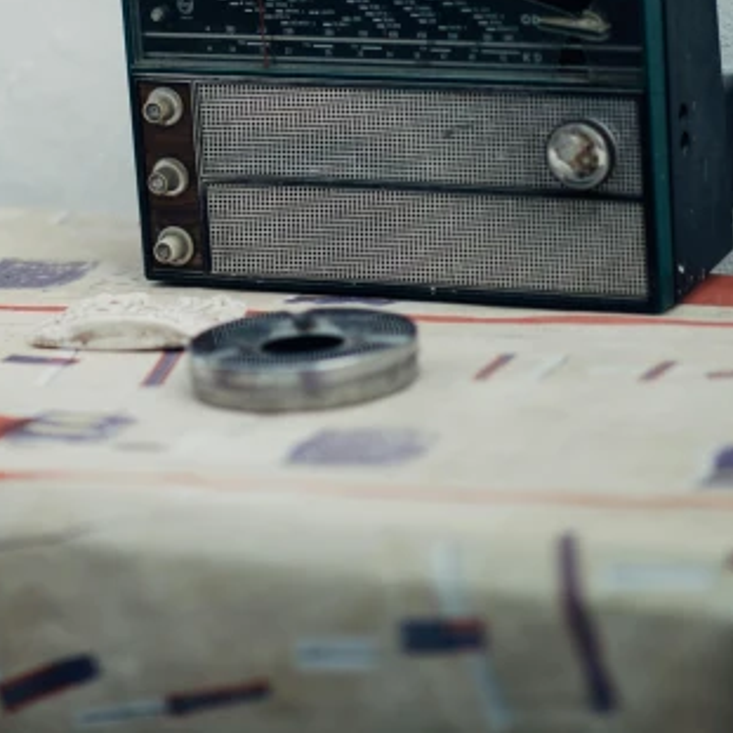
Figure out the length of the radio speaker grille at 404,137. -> Maybe 0.7 feet.
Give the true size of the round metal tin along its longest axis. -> My estimate is 0.3 feet.
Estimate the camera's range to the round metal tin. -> It's roughly 4.3 feet from the lens.
